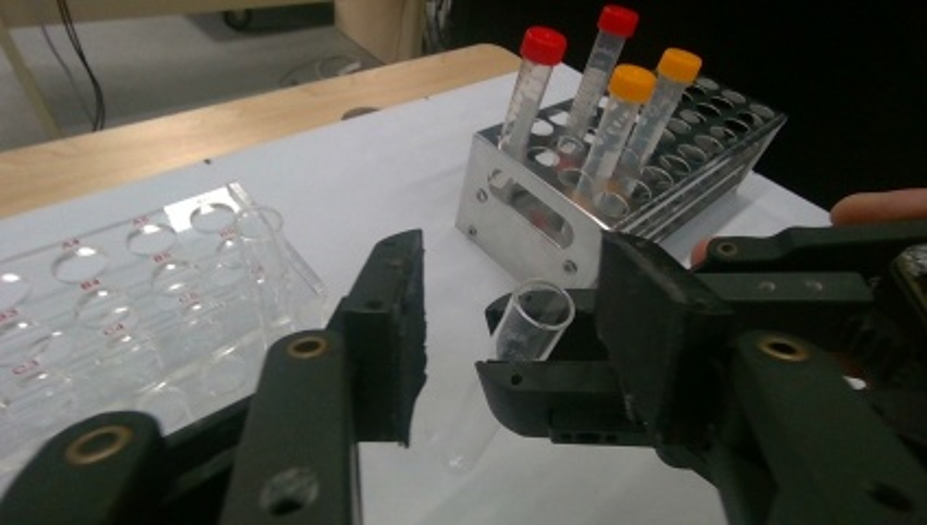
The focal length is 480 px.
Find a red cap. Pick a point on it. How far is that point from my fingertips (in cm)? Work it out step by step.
Where the fingertips would meet: at (505, 270), depth ≈ 11.2 cm
Red cap: at (545, 42), depth ≈ 23.1 cm
Forward = object depth - fingertip depth = 23.1 - 11.2 = 11.9 cm
Right of the fingertips ≈ 3.0 cm
Down from the fingertips ≈ -10.9 cm
Distance = √(forward² + right² + down²) = √(11.9² + 3.0² + (-10.9)²) = 16.4 cm
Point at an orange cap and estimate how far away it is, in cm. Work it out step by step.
Location: (632, 82)
Edges: (614, 77), (653, 90)
Apparent span = √((653 - 614)² + (90 - 77)²) = 41 px
Real span ≈ 2.0 cm
Distance from the camera = focal length · real span / apparent span = 480 · 2.0 / 41 = 23.4 cm
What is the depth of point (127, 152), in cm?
35.6
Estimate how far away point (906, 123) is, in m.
0.74
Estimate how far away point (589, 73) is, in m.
0.30
